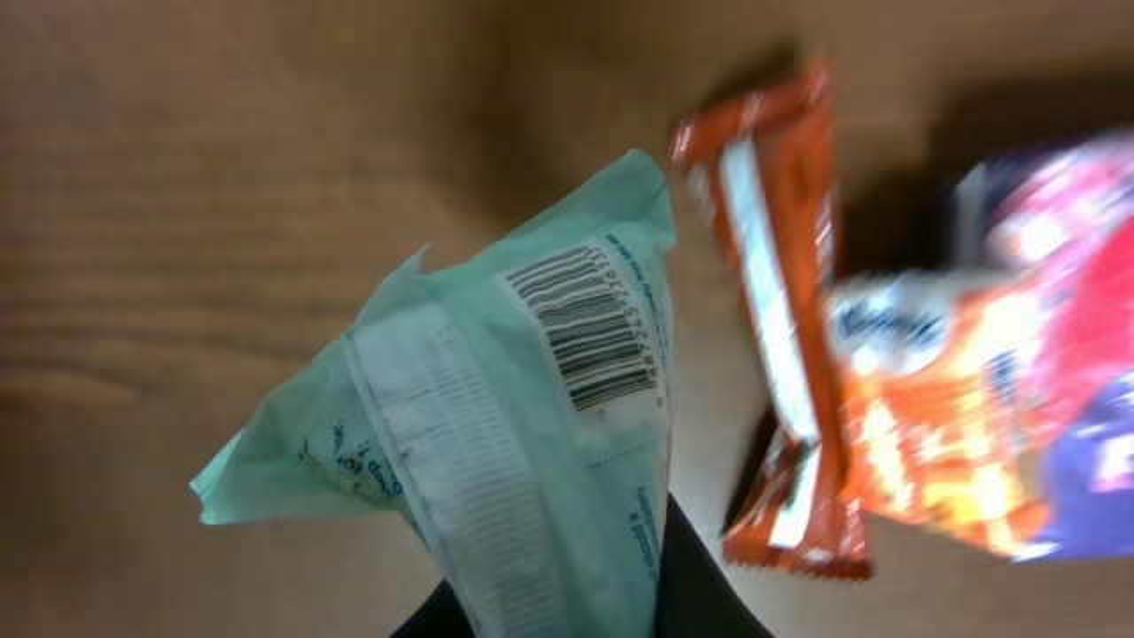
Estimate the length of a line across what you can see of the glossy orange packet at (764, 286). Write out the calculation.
Real size ≈ 16.8 cm
Edge pixels: (749, 92), (788, 569)
Size in the image = √((788 − 749)² + (569 − 92)²) = 479 px
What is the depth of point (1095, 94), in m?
0.202
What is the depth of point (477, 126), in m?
0.199
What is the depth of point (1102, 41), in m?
0.200
